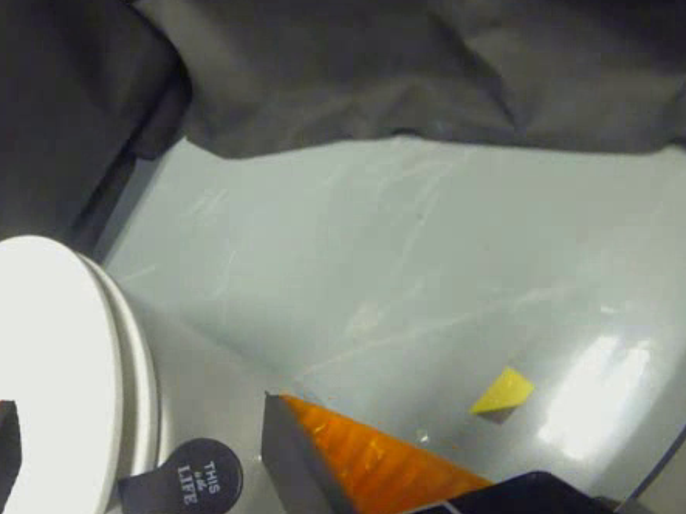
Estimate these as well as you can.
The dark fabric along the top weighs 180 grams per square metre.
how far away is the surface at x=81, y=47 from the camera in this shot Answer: 24.5in.
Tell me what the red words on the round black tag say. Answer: The words are white, not red; they read "THIS is the LIFE".
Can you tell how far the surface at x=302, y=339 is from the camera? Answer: 21.1in.
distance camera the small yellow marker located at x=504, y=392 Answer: 16.6in.
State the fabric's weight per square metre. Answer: The fabric weighs 180 grams per square metre.
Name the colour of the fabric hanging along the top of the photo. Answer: The fabric is dark grey.
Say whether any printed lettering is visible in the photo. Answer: Yes, there is.
